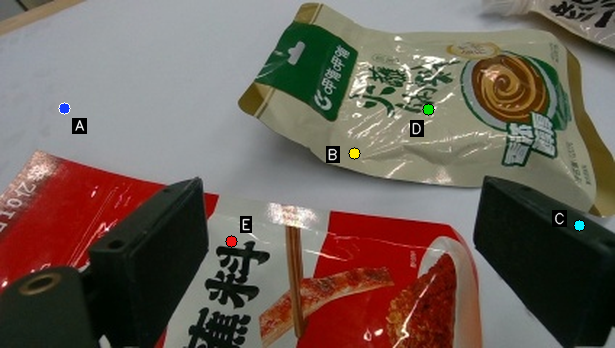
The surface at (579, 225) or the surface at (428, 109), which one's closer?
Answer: the surface at (579, 225)
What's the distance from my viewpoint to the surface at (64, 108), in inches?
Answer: roughly 8.6 inches
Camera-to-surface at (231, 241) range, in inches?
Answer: roughly 5.5 inches
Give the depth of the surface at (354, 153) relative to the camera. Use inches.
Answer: roughly 6.3 inches
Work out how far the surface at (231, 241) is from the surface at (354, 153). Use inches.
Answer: roughly 2.9 inches
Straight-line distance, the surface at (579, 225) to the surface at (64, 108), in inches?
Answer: roughly 11.0 inches
